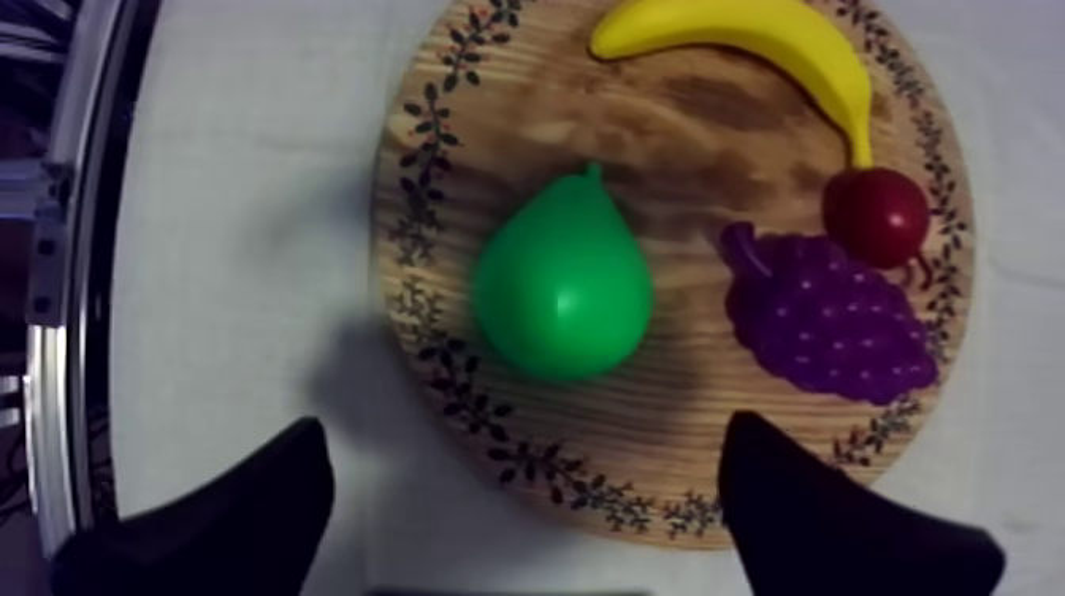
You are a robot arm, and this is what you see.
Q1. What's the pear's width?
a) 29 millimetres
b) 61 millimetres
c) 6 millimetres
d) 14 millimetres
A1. b

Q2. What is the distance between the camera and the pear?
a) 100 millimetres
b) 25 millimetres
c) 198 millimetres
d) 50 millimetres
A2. c

